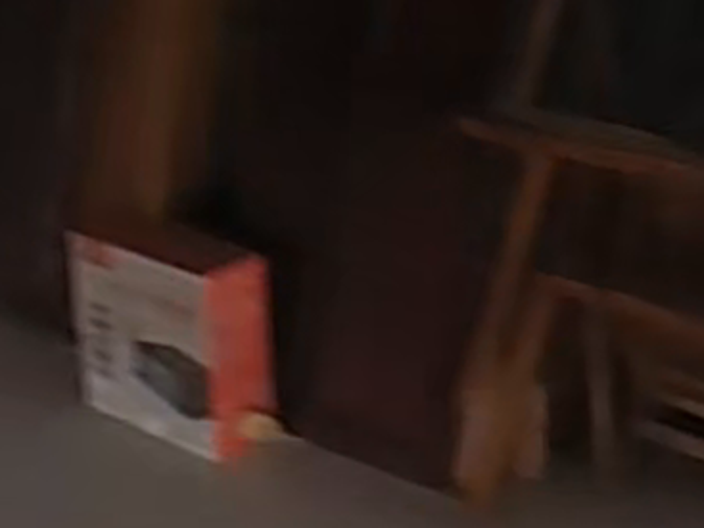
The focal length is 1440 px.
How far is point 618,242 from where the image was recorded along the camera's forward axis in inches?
109.84

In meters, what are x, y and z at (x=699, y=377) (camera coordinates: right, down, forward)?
(0.648, 0.212, 2.644)

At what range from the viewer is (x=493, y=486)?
9.128 feet

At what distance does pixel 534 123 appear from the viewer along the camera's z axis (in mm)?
2462

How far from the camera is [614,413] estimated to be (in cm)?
289.8

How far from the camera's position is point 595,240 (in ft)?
9.166

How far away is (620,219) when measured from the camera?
277.2 cm

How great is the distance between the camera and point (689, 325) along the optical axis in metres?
2.597

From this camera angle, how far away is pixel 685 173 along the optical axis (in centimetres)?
237.6

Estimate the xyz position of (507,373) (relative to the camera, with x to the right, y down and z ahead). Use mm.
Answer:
(302, 212, 2780)

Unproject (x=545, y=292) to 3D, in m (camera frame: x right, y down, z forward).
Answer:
(0.369, 0.055, 2.719)

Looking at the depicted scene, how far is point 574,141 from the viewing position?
2.409 meters
